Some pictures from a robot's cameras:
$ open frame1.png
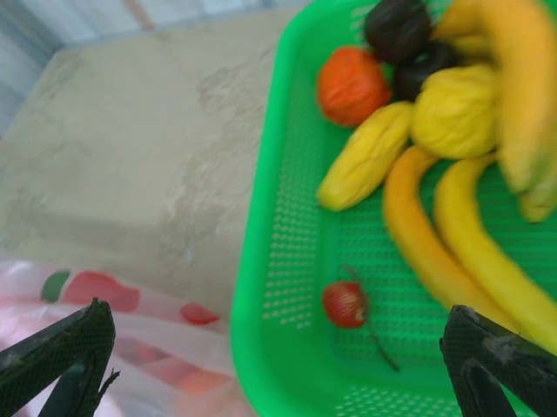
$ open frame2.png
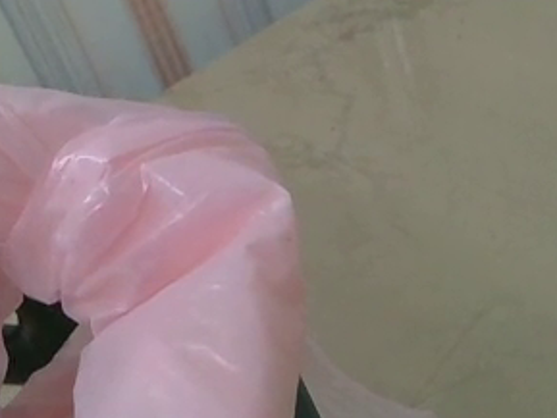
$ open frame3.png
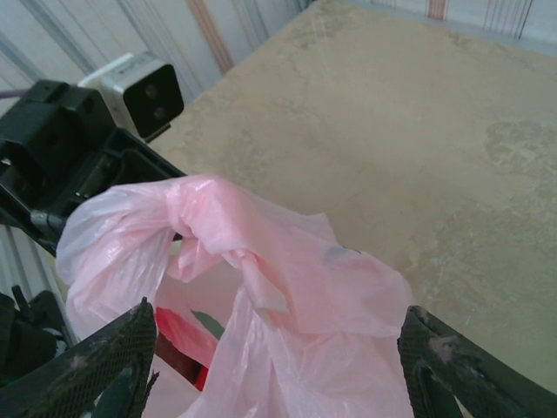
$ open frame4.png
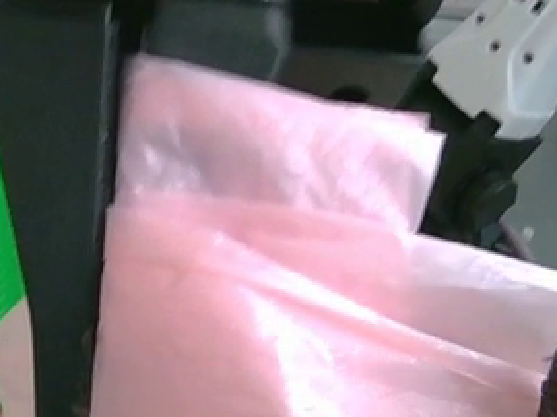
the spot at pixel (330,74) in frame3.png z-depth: 22.4 inches
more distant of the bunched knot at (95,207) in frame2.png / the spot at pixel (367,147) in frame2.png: The spot at pixel (367,147) in frame2.png
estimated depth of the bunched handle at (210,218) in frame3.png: 5.3 inches
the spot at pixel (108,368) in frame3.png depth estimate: 2.9 inches
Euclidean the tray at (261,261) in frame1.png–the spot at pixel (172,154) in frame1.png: 11.1 inches
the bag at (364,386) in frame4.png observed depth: 3.9 inches
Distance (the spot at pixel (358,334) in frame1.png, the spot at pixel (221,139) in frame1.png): 11.3 inches
